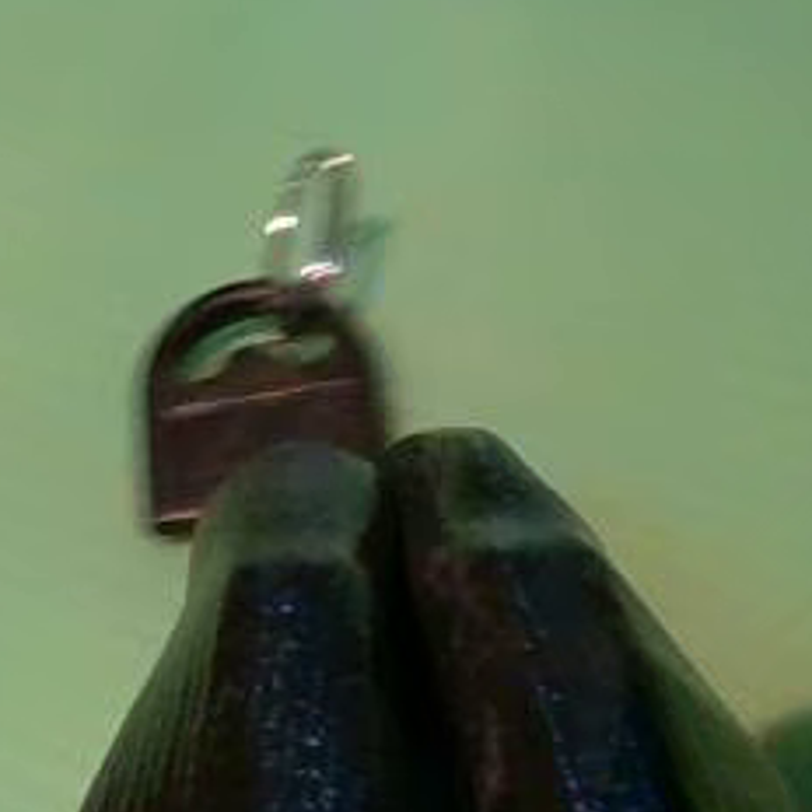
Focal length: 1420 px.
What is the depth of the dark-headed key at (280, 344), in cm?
13.3
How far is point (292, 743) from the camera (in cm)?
6.5
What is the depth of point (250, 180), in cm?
14.1
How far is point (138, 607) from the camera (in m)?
0.117
